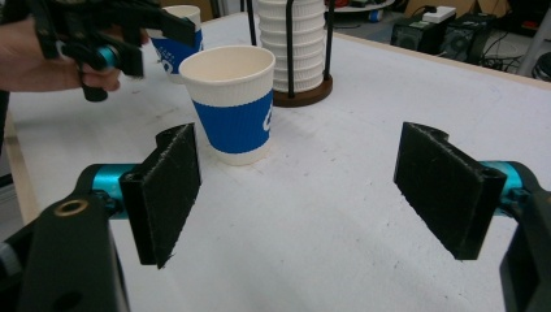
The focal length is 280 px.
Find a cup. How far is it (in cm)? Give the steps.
Pixel: (234, 130)
Edges: (227, 46), (227, 163)
Apparent span = 163 - 46 = 117 px
Real span: about 10.8 cm
Distance = focal length * real span / apparent span = 280 * 10.8 / 117 = 25.8 cm
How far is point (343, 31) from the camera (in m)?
2.533
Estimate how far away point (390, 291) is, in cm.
17.3
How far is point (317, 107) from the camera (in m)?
0.343
